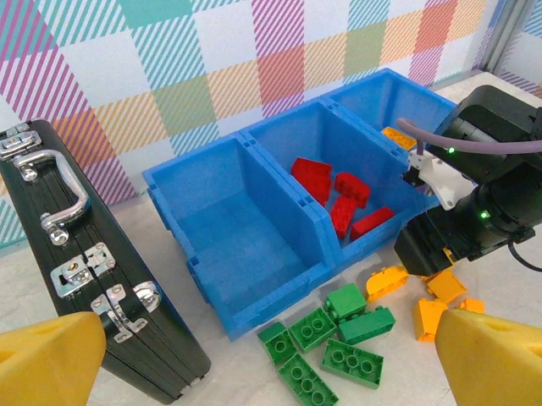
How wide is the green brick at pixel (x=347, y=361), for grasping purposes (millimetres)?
34 mm
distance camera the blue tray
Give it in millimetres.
498 mm
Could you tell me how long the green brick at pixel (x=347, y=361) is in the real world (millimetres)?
63 mm
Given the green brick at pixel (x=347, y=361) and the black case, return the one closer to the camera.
The black case
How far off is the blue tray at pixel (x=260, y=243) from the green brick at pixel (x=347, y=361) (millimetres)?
200 mm
